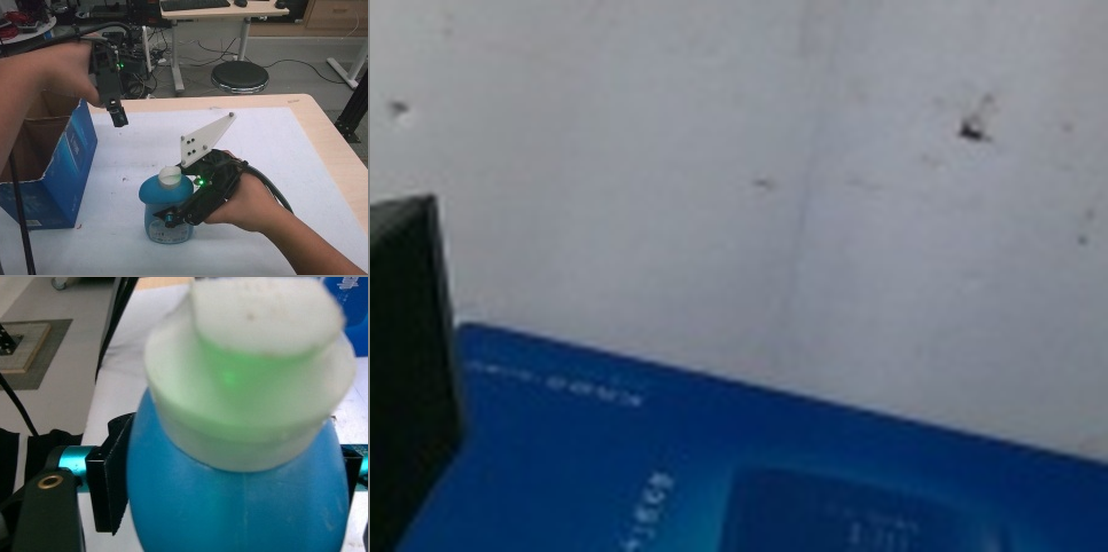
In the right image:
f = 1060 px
Question: depth of pixel (748, 178)
I need it in inches.
Answer: 11 in

Question: Pixel (534, 417) — depth in inches?
Answer: 11 in

Question: What depth would a depth sensor at the camera report for pixel (705, 539) in inches?
Answer: 9 in

Question: What's the camera's distance to pixel (538, 217) in inches?
Answer: 12 in

Question: Give the 3D distance separating pixel (705, 539) and pixel (538, 217). I need it in inches.
Answer: 4 in

